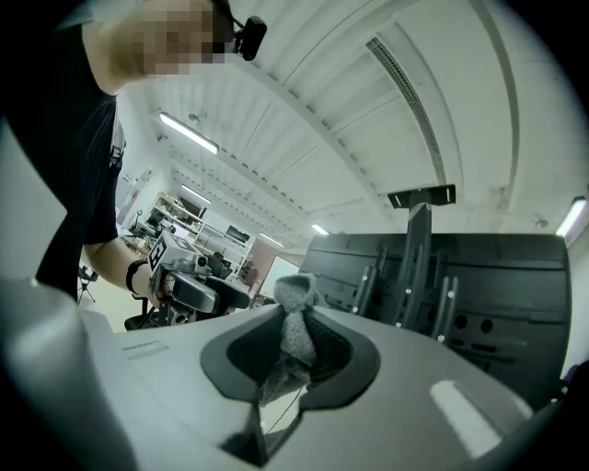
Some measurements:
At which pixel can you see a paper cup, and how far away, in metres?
I can't find the paper cup in this picture.
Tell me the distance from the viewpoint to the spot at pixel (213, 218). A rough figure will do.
The camera is 4.9 m from the spot at pixel (213, 218).
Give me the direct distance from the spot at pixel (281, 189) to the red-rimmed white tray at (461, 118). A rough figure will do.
This photo doesn't show any red-rimmed white tray.
